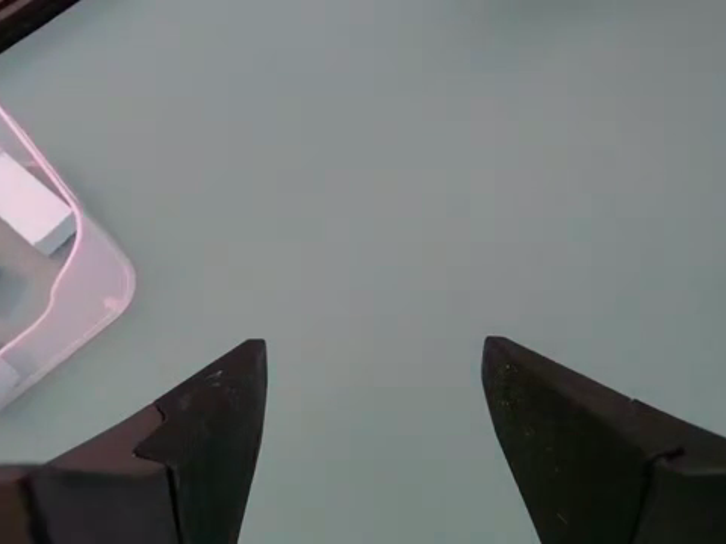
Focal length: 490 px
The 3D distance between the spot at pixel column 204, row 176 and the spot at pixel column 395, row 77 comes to 5 inches.
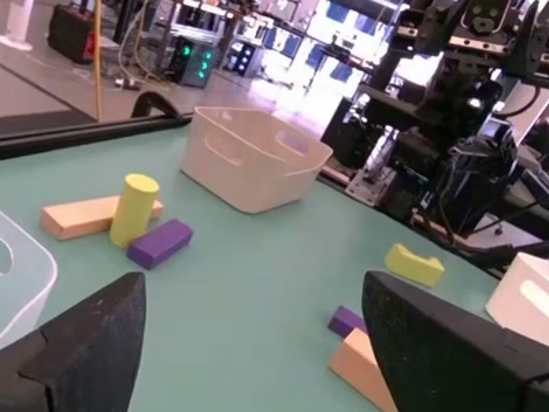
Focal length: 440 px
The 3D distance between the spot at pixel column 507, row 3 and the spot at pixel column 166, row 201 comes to 18 inches.
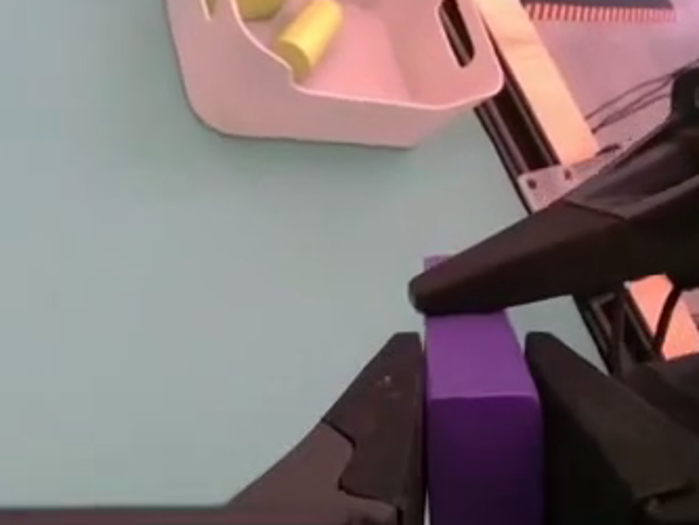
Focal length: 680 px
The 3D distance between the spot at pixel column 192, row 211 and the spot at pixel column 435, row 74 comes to 8 inches.
